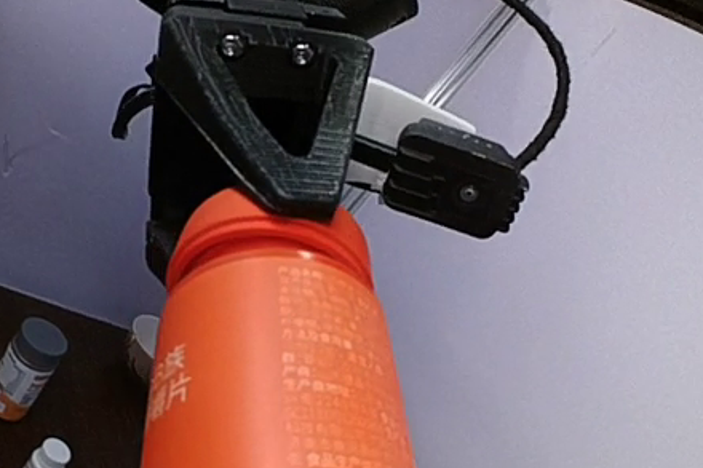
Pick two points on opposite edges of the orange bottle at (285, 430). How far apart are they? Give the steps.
Real span ≈ 4.6 cm
Edges: (147, 430), (406, 430)
Span in the image = 406 - 147 = 259 px
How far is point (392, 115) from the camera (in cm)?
20.0
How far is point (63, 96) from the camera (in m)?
0.630
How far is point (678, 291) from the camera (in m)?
0.538
